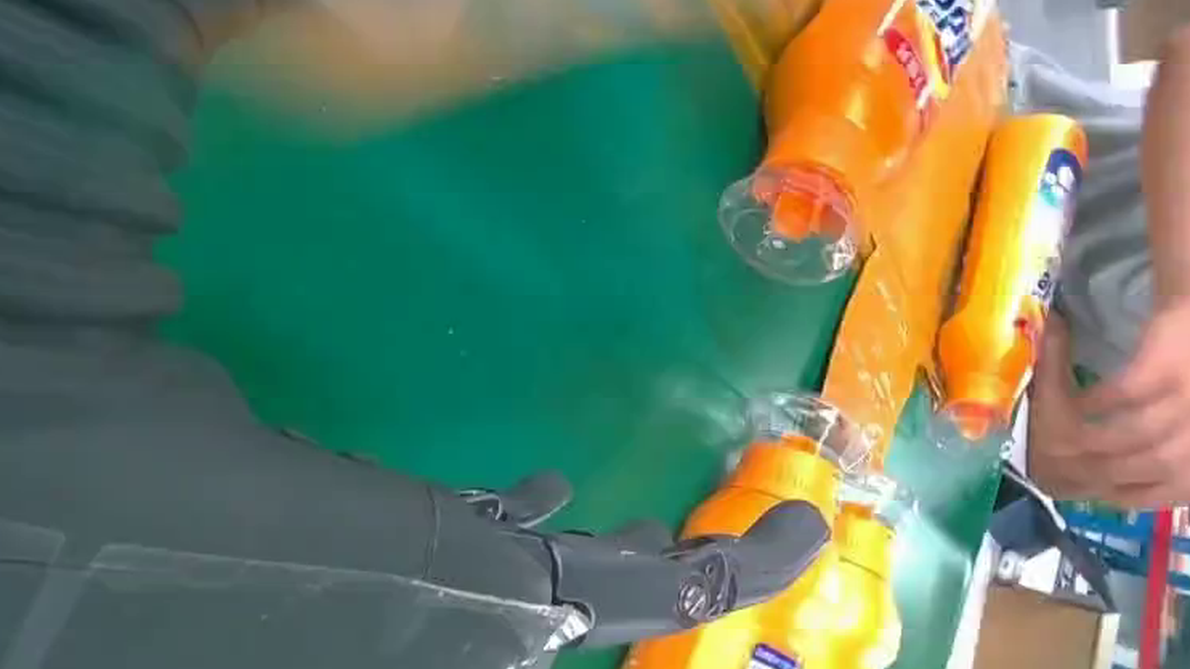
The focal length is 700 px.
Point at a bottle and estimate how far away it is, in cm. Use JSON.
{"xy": [1036, 146], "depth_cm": 56.0}
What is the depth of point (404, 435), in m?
0.220
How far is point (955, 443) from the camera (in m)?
0.646
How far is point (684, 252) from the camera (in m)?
0.317
